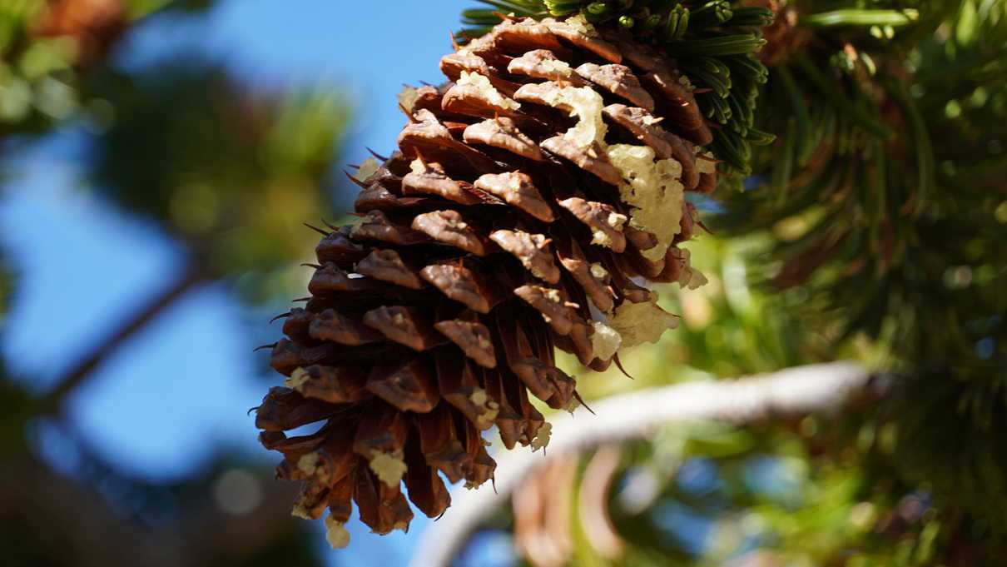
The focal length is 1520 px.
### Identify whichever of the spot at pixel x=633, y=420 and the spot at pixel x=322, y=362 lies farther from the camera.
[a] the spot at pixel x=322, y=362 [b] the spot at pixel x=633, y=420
[b]

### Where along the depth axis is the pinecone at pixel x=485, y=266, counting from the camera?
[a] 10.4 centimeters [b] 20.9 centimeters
[b]

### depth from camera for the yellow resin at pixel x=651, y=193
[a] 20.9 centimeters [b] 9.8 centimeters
[a]

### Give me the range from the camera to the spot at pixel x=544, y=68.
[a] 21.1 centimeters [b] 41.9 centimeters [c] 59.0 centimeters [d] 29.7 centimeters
[a]

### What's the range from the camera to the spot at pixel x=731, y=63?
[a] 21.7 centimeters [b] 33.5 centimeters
[a]

